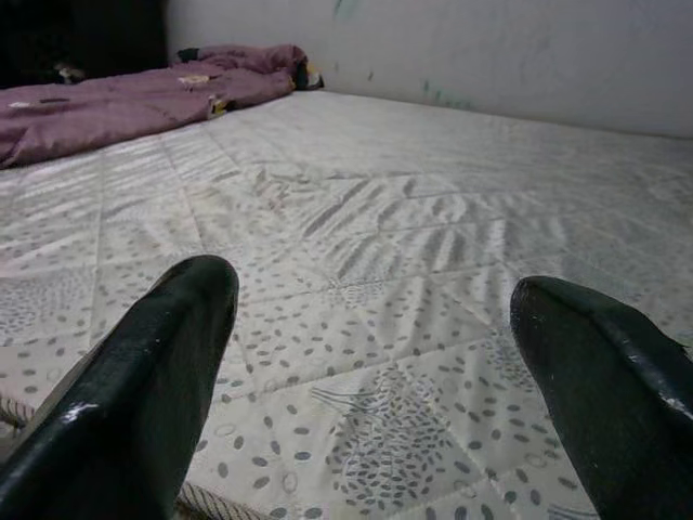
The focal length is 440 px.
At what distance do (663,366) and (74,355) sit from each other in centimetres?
33.8

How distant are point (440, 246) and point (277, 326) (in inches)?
9.02

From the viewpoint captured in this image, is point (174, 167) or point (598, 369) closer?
point (598, 369)

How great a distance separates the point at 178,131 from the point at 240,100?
0.29 meters

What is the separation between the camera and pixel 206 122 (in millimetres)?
956

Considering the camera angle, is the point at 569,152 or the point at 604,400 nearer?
the point at 604,400

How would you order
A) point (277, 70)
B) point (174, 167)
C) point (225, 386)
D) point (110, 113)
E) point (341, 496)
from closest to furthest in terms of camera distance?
point (341, 496) < point (225, 386) < point (174, 167) < point (110, 113) < point (277, 70)

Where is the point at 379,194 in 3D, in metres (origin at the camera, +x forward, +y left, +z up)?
(0.629, -0.044, 0.094)

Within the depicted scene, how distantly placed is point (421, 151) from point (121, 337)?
33.58 inches

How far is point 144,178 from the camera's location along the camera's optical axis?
618 mm

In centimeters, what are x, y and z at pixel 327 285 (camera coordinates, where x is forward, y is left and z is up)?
(40.4, 1.9, -2.3)

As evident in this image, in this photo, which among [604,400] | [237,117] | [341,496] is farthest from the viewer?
[237,117]

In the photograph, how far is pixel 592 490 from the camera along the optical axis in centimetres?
7.4

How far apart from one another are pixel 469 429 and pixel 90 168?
2.065ft

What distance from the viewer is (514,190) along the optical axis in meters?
0.70

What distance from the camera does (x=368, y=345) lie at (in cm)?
33.3

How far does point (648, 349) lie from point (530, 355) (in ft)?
0.10

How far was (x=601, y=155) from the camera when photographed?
97.4 centimetres

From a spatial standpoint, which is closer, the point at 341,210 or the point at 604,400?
the point at 604,400

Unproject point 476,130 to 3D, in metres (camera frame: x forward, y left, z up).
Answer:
(1.102, -0.322, 0.327)

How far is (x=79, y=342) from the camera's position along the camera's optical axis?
314 mm

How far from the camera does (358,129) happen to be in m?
0.99

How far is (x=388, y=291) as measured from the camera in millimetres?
400
